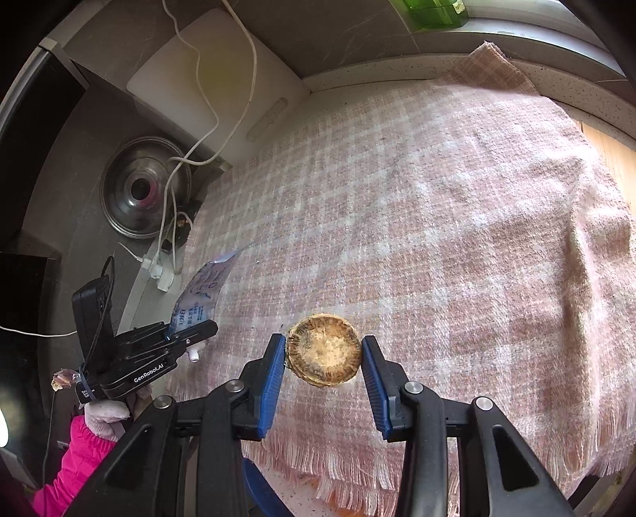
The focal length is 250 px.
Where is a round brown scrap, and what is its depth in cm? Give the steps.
Pixel: (324, 353)
Edges: (323, 313), (323, 387)
Size in pixels = 387 - 313 = 74 px
Actual size ~ 3.8 cm
Distance = focal length * actual size / size in pixels = 250 * 3.8 / 74 = 12.8 cm
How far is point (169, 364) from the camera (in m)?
0.184
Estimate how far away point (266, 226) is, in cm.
33.0
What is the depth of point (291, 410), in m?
0.183
